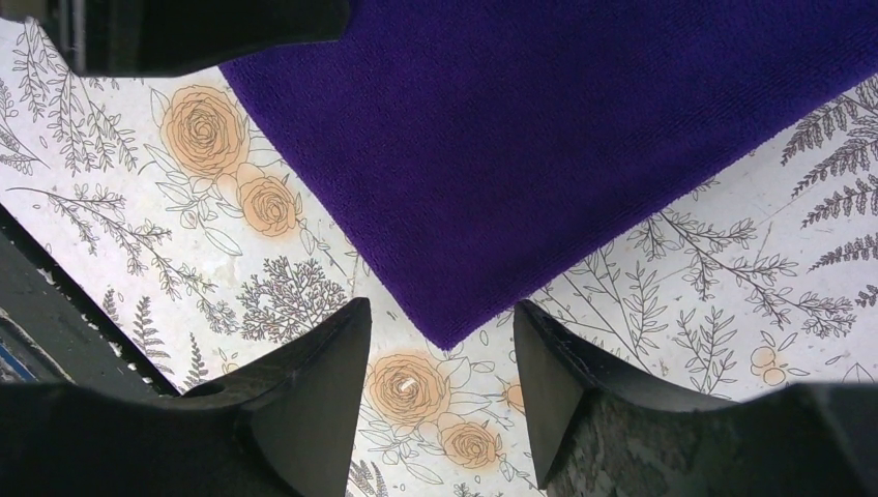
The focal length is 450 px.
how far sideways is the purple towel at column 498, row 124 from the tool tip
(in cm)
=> 2 centimetres to the right, approximately.
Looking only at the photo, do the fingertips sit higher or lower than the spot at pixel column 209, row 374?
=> In the photo, the fingertips appear higher than the spot at pixel column 209, row 374.
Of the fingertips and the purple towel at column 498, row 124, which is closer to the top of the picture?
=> The purple towel at column 498, row 124 is closer to the top edge than the fingertips.
